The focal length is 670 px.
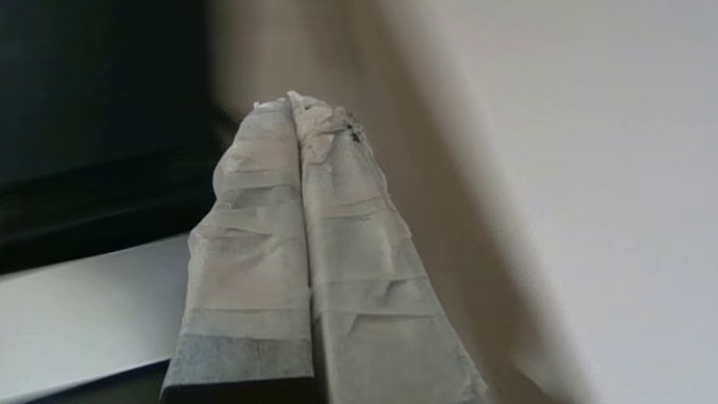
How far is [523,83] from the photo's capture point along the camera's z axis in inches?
8.99

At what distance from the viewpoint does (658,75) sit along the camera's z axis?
219 millimetres

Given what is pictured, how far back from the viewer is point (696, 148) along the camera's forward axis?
0.695ft

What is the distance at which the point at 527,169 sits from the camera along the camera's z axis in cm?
22.2

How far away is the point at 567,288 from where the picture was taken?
0.22 m

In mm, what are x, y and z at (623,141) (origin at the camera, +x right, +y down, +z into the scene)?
(78, -19, 215)

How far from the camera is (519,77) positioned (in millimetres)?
230

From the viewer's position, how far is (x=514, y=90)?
0.23 m

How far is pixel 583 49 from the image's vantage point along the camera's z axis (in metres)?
0.23

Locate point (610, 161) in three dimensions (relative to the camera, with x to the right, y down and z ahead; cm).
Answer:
(7.4, -1.3, 21.5)

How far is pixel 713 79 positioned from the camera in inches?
8.55
